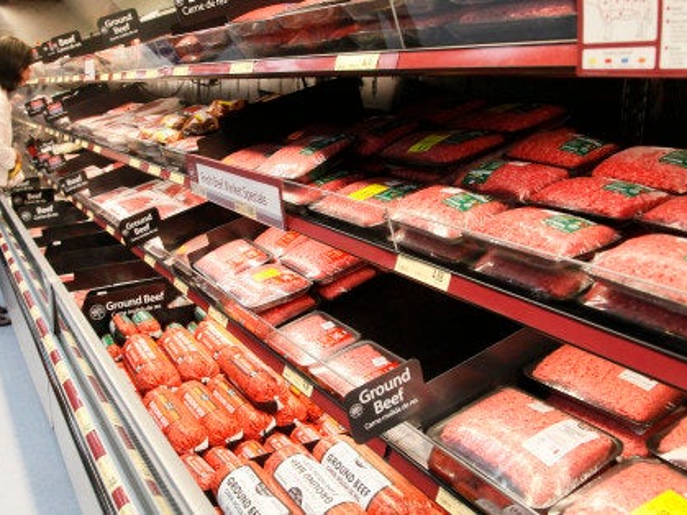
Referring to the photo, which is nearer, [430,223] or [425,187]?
[430,223]

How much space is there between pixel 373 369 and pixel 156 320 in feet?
4.57

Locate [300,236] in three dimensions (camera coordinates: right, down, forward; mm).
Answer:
(-143, -68, 2317)

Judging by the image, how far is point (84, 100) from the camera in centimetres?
439

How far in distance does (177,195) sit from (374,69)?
2.12 meters

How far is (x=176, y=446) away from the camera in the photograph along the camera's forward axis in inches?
79.9

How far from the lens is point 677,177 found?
1329mm

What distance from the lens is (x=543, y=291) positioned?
1.11 m

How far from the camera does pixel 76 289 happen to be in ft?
10.2

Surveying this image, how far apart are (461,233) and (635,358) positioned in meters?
0.43

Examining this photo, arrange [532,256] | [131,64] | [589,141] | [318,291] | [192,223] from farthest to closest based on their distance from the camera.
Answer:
[131,64] → [192,223] → [318,291] → [589,141] → [532,256]

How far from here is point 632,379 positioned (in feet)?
4.62

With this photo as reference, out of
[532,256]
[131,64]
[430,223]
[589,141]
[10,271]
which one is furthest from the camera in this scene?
[10,271]

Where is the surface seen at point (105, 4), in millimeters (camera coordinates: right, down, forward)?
(-1905, -2029, 5516)

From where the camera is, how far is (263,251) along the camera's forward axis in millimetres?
2310

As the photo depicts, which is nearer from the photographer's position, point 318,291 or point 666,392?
point 666,392

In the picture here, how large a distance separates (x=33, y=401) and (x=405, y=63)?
2.83m

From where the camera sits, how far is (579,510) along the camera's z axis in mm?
1151

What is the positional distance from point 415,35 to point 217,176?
833 mm

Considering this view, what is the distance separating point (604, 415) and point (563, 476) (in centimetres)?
23

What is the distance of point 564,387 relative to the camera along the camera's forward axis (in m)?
1.44

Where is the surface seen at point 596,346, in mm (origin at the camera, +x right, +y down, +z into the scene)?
(351, 124, 982)
